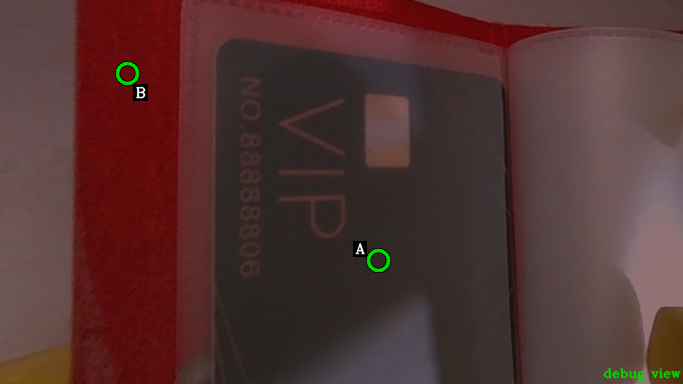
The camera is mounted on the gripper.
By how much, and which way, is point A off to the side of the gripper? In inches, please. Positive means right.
-0.3
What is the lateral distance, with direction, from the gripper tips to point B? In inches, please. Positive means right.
-1.3
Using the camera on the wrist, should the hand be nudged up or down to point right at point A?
up
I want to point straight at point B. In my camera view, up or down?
up
